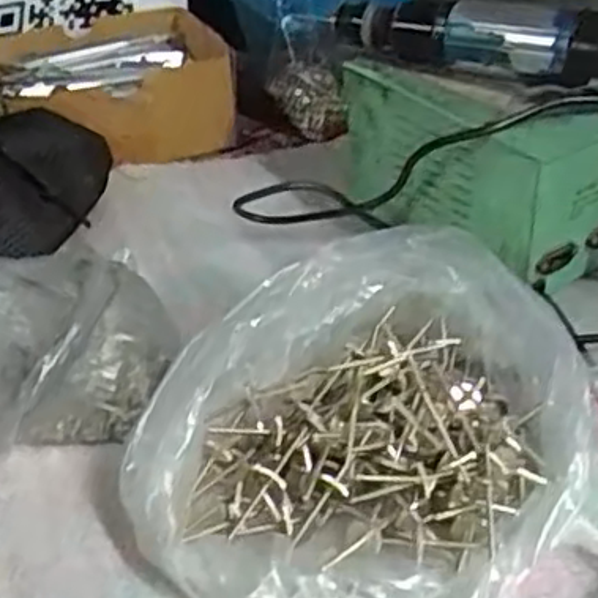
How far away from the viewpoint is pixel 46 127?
1.933 ft

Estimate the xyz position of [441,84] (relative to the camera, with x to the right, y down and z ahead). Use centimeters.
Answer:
(8.2, -12.4, 53.4)

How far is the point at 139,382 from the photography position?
0.450m

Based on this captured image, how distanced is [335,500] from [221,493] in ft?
0.171

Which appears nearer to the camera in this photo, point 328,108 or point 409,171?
point 409,171

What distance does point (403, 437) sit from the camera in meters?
0.396

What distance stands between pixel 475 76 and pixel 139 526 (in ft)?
1.019

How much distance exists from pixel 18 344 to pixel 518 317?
0.843 feet

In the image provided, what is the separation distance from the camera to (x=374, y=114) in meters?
0.555

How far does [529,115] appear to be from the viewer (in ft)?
1.603

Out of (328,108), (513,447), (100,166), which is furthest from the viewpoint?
(328,108)

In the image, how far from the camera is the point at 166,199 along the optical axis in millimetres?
600

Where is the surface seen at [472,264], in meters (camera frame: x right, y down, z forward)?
(0.082, -0.016, 0.440)

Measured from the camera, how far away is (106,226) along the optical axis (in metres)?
0.574

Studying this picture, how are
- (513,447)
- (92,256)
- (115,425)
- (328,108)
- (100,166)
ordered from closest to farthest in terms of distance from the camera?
(513,447), (115,425), (92,256), (100,166), (328,108)

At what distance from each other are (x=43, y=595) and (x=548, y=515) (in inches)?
7.84

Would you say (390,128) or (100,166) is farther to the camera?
(100,166)

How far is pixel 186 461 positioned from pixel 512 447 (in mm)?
136

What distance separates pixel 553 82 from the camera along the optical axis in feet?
1.629

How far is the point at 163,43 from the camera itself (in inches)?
28.42

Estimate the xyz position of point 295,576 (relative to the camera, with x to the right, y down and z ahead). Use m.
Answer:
(-0.001, 0.102, 0.344)

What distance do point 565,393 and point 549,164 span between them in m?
0.126

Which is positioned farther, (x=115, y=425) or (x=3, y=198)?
(x=3, y=198)
